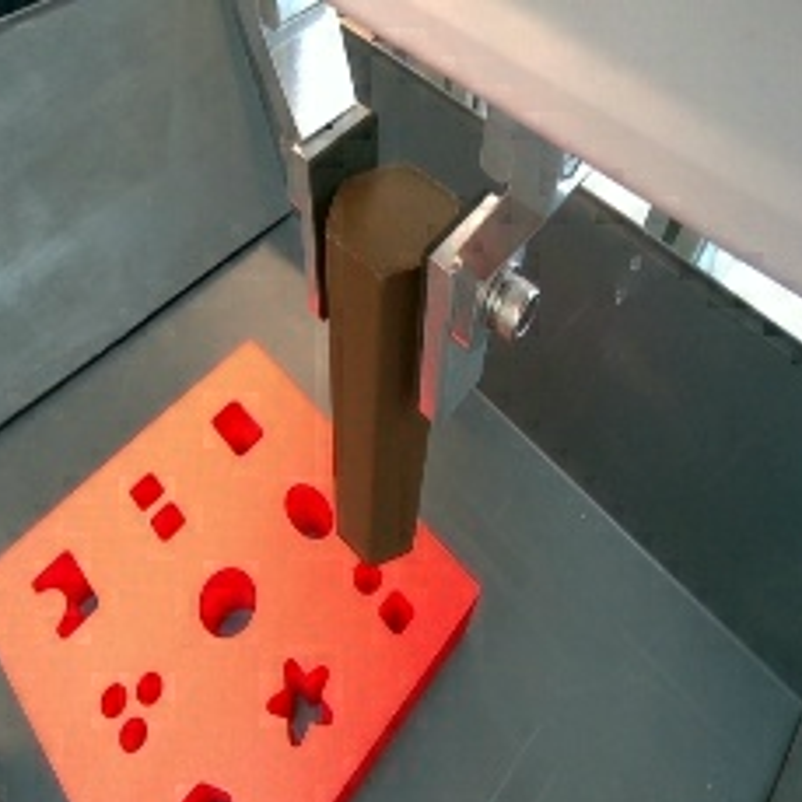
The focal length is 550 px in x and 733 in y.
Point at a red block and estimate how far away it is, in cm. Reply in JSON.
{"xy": [243, 667], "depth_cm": 32.0}
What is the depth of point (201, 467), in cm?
37.9
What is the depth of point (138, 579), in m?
0.342
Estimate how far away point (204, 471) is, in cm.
37.8
